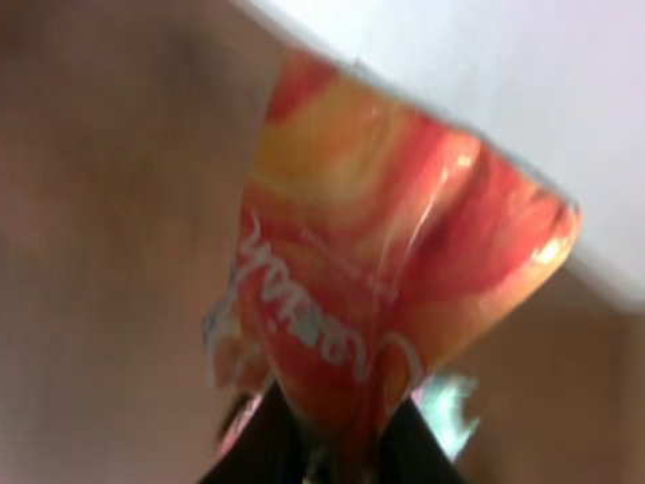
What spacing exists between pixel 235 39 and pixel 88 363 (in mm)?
369

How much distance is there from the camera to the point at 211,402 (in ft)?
1.394

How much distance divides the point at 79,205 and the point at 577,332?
0.886m

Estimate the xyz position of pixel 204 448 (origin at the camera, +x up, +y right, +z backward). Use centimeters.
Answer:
(-19.6, -11.2, -41.5)

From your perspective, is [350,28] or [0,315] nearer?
[0,315]

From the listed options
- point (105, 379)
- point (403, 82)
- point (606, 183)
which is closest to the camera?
point (105, 379)

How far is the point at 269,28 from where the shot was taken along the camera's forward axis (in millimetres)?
524

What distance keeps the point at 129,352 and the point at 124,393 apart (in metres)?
0.034

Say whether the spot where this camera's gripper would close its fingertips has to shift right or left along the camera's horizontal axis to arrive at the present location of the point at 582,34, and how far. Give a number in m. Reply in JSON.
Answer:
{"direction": "right", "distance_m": 0.265}

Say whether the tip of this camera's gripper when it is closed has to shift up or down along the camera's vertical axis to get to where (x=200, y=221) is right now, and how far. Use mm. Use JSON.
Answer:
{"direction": "up", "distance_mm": 55}

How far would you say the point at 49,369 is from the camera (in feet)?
1.164

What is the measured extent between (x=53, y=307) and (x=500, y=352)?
0.624m

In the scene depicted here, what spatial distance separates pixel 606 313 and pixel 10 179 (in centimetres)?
107.7

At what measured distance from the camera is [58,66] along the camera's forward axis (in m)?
0.389

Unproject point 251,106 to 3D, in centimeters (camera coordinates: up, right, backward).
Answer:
(15.3, -8.0, -49.6)

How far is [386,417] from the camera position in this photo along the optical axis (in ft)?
0.229

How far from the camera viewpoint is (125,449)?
37.8 cm

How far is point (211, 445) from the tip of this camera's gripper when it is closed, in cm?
37.8

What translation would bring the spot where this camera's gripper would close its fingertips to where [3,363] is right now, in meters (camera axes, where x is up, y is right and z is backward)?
(-0.060, -0.248, -0.244)

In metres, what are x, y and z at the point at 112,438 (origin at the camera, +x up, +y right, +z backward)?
(-0.168, -0.179, -0.373)

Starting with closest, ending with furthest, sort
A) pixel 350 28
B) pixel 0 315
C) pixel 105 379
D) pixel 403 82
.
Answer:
pixel 0 315 < pixel 105 379 < pixel 350 28 < pixel 403 82

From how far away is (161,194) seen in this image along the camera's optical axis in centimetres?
42.6

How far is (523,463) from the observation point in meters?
0.691

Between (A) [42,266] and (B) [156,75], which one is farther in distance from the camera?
(B) [156,75]

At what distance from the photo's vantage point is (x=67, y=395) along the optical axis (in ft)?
1.179

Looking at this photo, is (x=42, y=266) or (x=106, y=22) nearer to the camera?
(x=42, y=266)

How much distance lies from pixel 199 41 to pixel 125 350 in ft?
1.067
